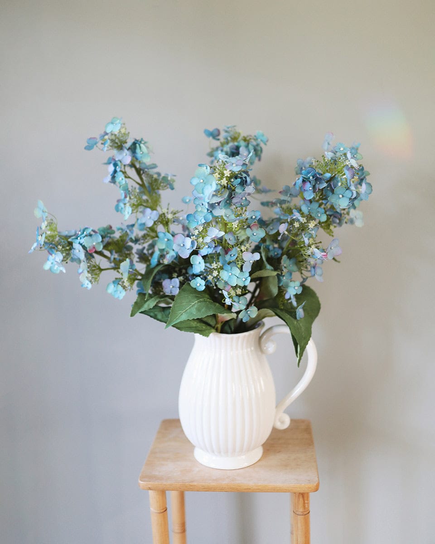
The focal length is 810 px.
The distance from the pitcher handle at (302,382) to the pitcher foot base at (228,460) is 0.19 meters.
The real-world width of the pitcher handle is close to 0.10 meters.
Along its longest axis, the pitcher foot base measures 0.11 meters.
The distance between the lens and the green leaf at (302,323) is 1.34 meters.
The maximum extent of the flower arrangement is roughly 0.54 meters.
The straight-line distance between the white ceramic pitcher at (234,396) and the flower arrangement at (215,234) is 0.29 meters.
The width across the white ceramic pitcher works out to 0.25 meters.
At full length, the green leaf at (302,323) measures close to 0.13 meters.
